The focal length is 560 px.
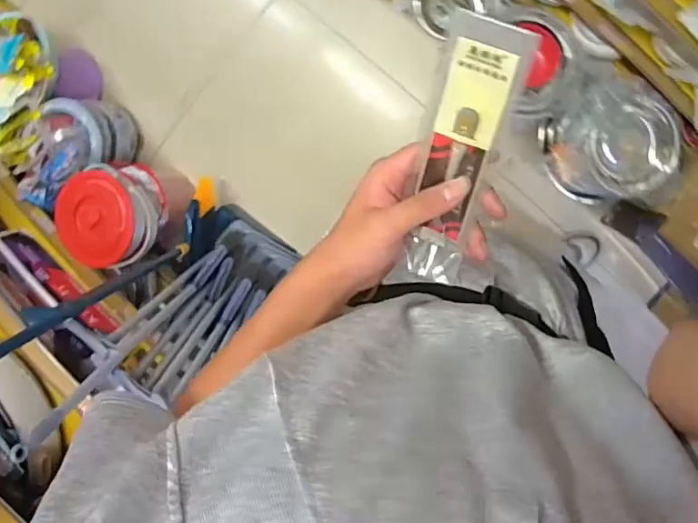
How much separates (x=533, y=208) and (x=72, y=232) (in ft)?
3.879

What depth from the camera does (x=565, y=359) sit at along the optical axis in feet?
1.256

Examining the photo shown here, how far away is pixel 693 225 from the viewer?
95.3 centimetres

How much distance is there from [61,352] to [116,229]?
297 millimetres

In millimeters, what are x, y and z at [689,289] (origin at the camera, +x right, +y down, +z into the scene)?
(799, 85, 1151)

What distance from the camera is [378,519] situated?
0.236 metres

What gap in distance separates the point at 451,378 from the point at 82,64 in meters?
1.461

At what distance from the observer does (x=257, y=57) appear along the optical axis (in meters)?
1.484

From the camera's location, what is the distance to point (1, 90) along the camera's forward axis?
3.679 feet

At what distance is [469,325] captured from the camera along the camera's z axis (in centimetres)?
40.3

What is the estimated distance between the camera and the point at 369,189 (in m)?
0.397

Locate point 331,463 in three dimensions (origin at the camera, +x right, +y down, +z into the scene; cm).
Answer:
(-1.1, 10.3, 27.2)

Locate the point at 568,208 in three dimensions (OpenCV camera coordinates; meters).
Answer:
(0.586, -0.135, 1.414)

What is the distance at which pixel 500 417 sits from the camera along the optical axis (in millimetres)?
307

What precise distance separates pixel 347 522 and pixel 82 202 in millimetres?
1170

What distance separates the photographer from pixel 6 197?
1199mm
